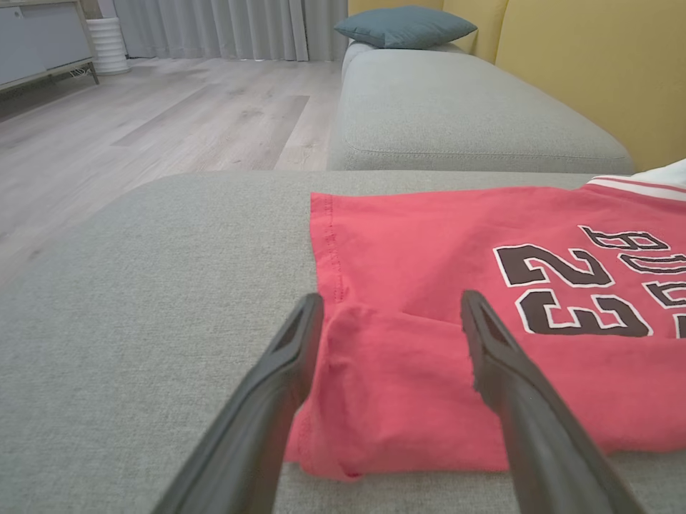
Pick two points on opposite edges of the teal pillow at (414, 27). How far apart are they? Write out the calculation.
True size ≈ 65.7 cm
Endpoints: (334, 27), (476, 27)
Apparent size = 476 - 334 = 142 px
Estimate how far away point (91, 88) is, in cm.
217.2
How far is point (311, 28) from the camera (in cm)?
313.4
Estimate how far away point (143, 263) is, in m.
0.26
